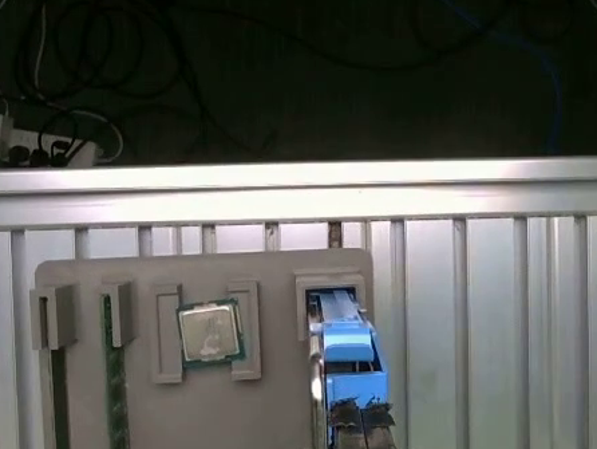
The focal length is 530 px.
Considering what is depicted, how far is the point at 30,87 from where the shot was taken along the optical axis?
1185mm

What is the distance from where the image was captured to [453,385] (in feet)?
1.098

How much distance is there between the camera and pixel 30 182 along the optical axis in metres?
0.337

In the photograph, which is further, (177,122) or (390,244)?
(177,122)

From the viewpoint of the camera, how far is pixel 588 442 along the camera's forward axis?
0.334 metres

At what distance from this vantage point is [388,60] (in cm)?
116.0

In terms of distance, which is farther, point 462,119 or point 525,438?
point 462,119

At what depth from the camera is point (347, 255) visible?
1.078 ft

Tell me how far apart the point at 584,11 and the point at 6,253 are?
1.257 metres

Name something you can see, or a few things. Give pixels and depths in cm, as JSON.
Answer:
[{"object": "processor chip", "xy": [210, 333], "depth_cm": 31.7}, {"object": "memory stick", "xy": [110, 381], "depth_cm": 30.8}, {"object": "grey parts tray", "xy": [273, 394], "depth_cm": 32.8}, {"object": "disk", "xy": [346, 349], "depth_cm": 18.2}]

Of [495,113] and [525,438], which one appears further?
[495,113]

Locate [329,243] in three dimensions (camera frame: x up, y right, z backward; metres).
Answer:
(-0.012, 0.020, -0.336)

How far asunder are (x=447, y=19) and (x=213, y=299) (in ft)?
3.414

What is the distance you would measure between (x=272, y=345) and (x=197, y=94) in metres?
0.940

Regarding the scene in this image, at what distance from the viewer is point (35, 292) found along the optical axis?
1.008 feet

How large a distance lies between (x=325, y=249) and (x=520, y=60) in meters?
1.027

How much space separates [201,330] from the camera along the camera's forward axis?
31.7 centimetres

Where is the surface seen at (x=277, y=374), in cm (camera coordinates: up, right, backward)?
(-9.3, -1.3, -32.8)
